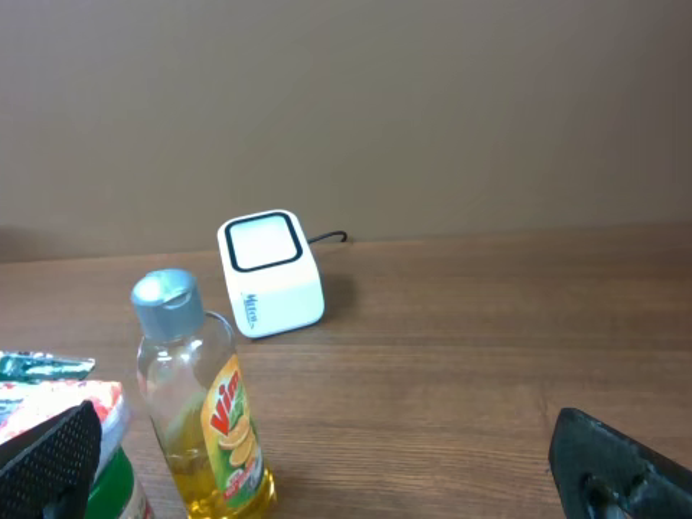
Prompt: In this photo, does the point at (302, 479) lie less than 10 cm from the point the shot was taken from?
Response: No.

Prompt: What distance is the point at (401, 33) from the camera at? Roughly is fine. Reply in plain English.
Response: In this image, the depth of the point at (401, 33) is roughly 52 cm.

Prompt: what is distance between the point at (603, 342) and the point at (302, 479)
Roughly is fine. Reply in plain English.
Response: distance from the point at (603, 342) to the point at (302, 479) is roughly 27 cm

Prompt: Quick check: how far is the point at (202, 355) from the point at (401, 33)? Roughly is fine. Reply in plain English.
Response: Measured in 3D, the distance from the point at (202, 355) to the point at (401, 33) is 44 cm.

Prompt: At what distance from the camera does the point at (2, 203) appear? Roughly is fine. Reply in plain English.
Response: The range from the camera to the point at (2, 203) is 69 cm.

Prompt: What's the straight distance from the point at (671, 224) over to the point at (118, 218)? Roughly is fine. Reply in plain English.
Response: A straight line from the point at (671, 224) to the point at (118, 218) would be 74 cm long.

